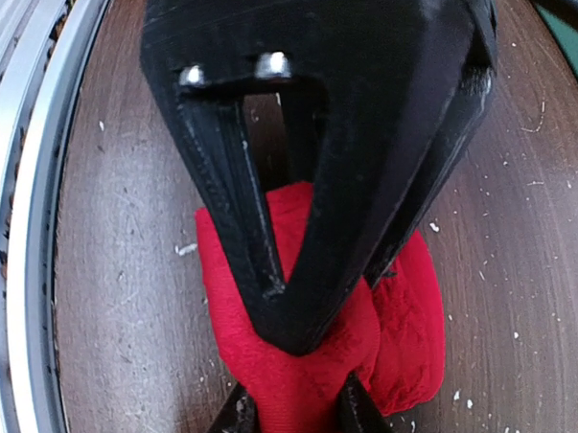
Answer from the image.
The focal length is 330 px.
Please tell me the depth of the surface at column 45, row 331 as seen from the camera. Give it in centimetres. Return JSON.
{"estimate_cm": 9.4}
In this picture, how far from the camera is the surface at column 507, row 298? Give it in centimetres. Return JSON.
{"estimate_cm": 13.0}
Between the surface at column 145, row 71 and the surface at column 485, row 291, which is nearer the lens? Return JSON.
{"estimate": "surface at column 145, row 71"}
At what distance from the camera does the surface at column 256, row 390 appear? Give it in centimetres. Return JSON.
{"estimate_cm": 7.3}
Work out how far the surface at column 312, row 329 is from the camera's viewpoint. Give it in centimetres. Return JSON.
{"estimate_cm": 6.8}
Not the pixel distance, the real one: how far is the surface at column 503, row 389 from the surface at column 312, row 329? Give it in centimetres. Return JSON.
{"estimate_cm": 12.4}
